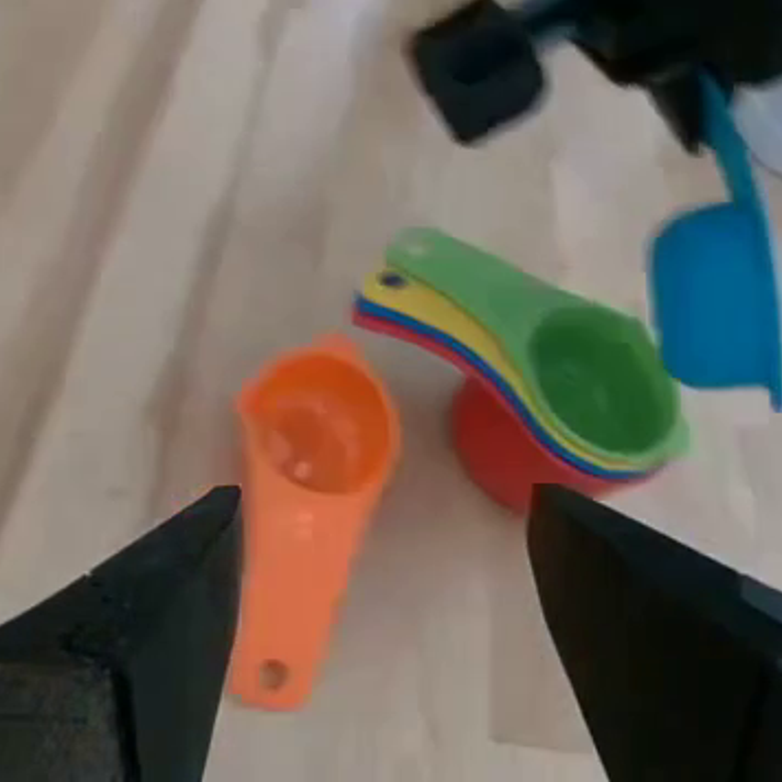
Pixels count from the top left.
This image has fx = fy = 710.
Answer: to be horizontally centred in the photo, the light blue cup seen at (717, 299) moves left.
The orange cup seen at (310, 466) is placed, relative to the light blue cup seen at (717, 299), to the left in this shot.
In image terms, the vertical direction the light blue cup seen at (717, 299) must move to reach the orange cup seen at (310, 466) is down.
